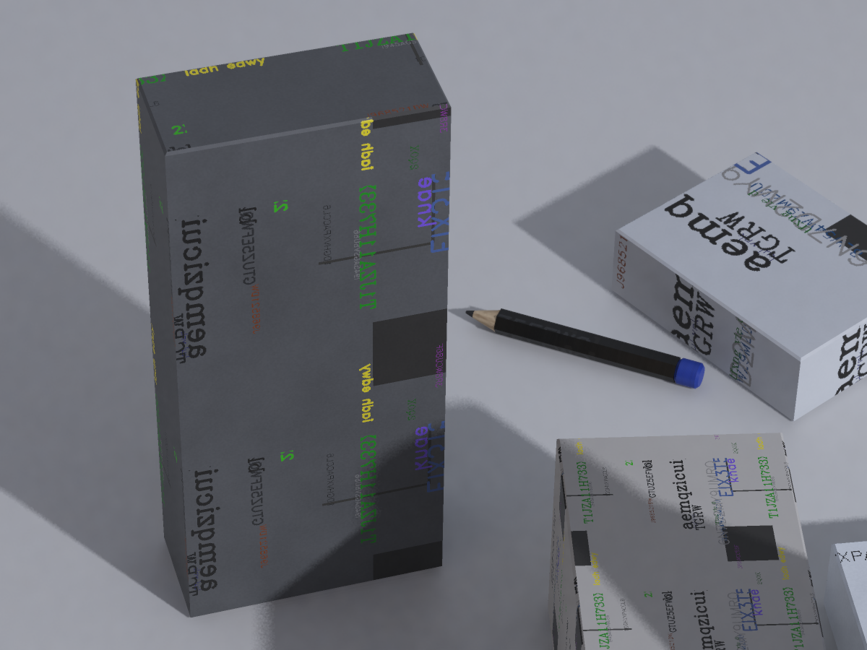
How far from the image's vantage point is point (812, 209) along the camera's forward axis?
43.12 inches

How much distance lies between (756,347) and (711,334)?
2.2 centimetres

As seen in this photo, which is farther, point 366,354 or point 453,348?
point 453,348

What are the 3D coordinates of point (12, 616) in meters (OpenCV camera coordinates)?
(-0.132, 0.091, 0.982)

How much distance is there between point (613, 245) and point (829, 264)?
88 mm

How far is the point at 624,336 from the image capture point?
1086 millimetres

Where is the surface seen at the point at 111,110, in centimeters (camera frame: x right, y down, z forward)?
(-12.1, -8.1, 118.1)

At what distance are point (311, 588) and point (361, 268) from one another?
129mm

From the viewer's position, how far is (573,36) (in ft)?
4.002

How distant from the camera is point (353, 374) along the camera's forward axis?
935 mm

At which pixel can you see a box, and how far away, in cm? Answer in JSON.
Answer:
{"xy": [298, 317], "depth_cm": 91.4}

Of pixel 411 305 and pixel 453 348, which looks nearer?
pixel 411 305

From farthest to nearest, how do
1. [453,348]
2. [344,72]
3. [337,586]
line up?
[453,348], [337,586], [344,72]

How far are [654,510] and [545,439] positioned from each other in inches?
5.26

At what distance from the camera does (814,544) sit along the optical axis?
1.011 meters

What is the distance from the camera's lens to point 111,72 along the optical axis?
1198mm

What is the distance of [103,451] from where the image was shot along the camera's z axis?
3.410ft

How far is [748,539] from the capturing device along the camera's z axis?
0.908 meters
